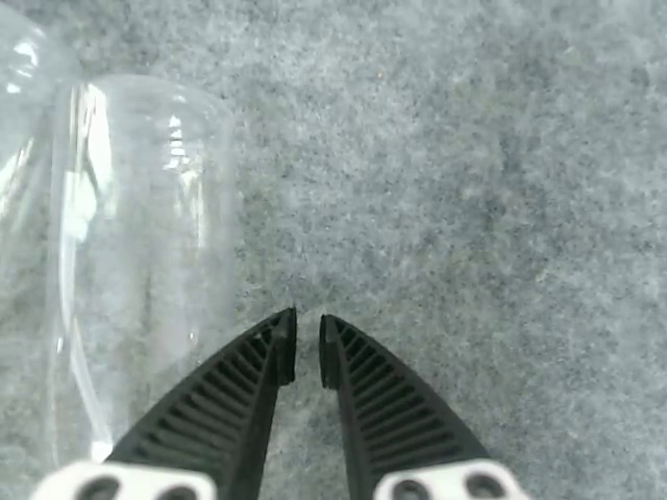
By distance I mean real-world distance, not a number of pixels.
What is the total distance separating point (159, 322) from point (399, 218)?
76 millimetres

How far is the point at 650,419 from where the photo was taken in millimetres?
140

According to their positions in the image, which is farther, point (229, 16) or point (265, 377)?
point (229, 16)

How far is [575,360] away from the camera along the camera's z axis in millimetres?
141

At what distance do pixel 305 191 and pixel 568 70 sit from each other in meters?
0.10

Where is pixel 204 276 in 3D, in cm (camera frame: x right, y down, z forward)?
(-4.0, 0.7, 13.5)

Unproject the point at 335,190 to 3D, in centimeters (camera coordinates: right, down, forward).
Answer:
(-0.3, -1.9, 14.2)

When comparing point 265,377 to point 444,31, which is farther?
point 444,31

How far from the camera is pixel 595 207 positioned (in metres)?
0.15

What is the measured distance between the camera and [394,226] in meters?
0.14

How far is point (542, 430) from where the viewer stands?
137 mm

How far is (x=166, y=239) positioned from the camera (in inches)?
5.35

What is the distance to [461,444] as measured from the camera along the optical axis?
0.280 ft

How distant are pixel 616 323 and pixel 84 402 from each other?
15.5 cm

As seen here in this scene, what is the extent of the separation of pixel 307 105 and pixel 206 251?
5.4 cm

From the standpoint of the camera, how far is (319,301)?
5.39 inches

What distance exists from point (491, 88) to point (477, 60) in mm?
10

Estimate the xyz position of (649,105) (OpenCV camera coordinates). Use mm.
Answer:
(101, -48, 155)

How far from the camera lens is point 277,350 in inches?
4.53

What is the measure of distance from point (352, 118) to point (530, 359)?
9.1cm
